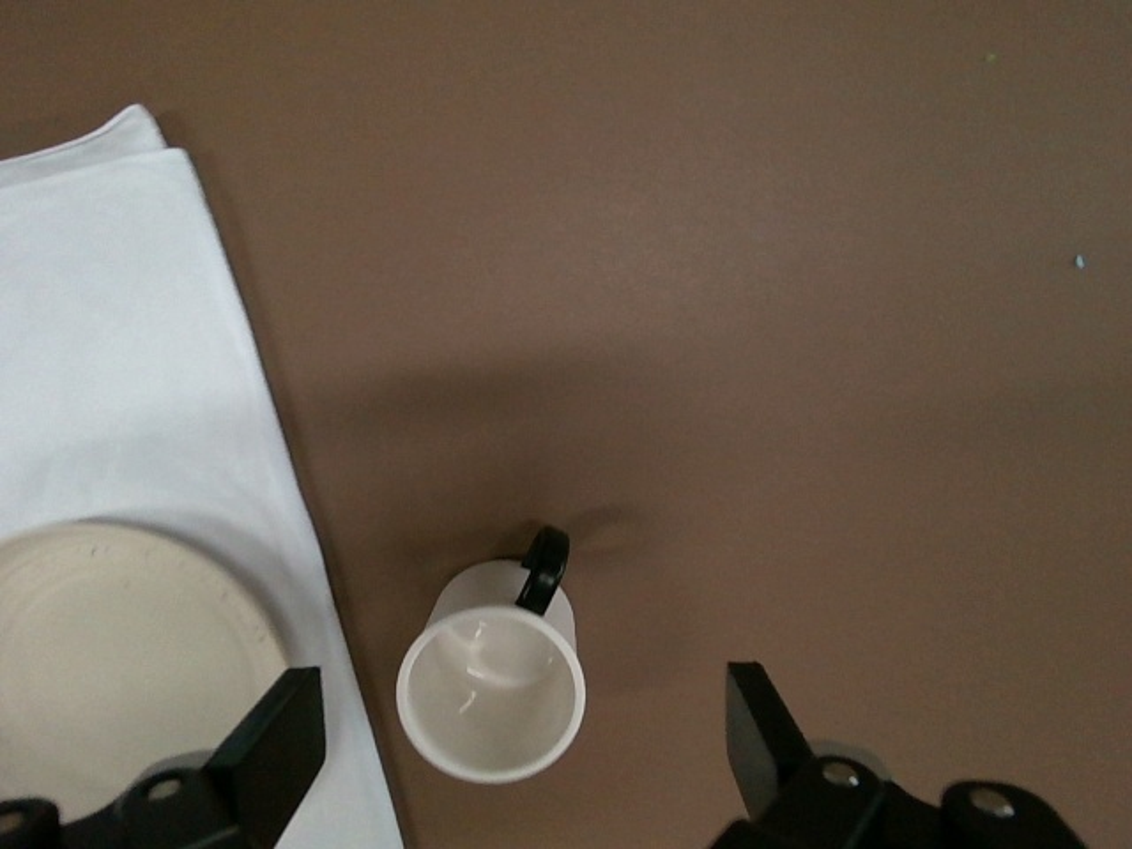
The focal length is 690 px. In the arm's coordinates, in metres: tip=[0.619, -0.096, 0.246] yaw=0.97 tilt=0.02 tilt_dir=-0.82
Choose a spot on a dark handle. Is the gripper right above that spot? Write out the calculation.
Dark handle: at (549, 552)
Going straight down, the gripper lands at: (550, 469)
Gap right in the image ~ -0.001 m
Gap up in the image ~ -0.039 m
Image right, in the arm's axes = (cos(yaw), sin(yaw)) = (cos(0.97), sin(0.97)) = (0.565, 0.825)
Image up, in the arm's axes = (-sin(yaw), cos(yaw)) = (-0.825, 0.565)
Move = gap right * image right + gap up * image up = -0.001 * (0.565, 0.825) + (-0.039) * (-0.825, 0.565) = (0.032, -0.023) m
Target = tip + move = (0.619, -0.096) + (0.032, -0.023) = (0.651, -0.119) m
Distance to move = sqrt(0.032**2 + (-0.023)**2) = 0.039 m
Lined up (within 0.02 m)? 0.039 >= 0.02, so no
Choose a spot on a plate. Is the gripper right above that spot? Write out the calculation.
Plate: at (138, 653)
Going straight down, the gripper lands at: (550, 469)
Gap right in the image ~ -0.254 m
Gap up in the image ~ -0.109 m
Image right, in the arm's axes = (cos(yaw), sin(yaw)) = (cos(0.97), sin(0.97)) = (0.565, 0.825)
Image up, in the arm's axes = (-sin(yaw), cos(yaw)) = (-0.825, 0.565)
Move = gap right * image right + gap up * image up = -0.254 * (0.565, 0.825) + (-0.109) * (-0.825, 0.565) = (-0.054, -0.271) m
Target = tip + move = (0.619, -0.096) + (-0.054, -0.271) = (0.565, -0.367) m
Distance to move = sqrt((-0.054)**2 + (-0.271)**2) = 0.276 m
Lined up (within 0.02 m)? 0.276 >= 0.02, so no
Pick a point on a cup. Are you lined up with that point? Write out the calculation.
Cup: at (489, 681)
Going straight down, the gripper lands at: (550, 469)
Gap right in the image ~ -0.041 m
Gap up in the image ~ -0.135 m
Image right, in the arm's axes = (cos(yaw), sin(yaw)) = (cos(0.97), sin(0.97)) = (0.565, 0.825)
Image up, in the arm's axes = (-sin(yaw), cos(yaw)) = (-0.825, 0.565)
Move = gap right * image right + gap up * image up = -0.041 * (0.565, 0.825) + (-0.135) * (-0.825, 0.565) = (0.088, -0.110) m
Target = tip + move = (0.619, -0.096) + (0.088, -0.110) = (0.707, -0.206) m
Distance to move = sqrt(0.088**2 + (-0.110)**2) = 0.141 m
Lined up (within 0.02 m)? 0.141 >= 0.02, so no
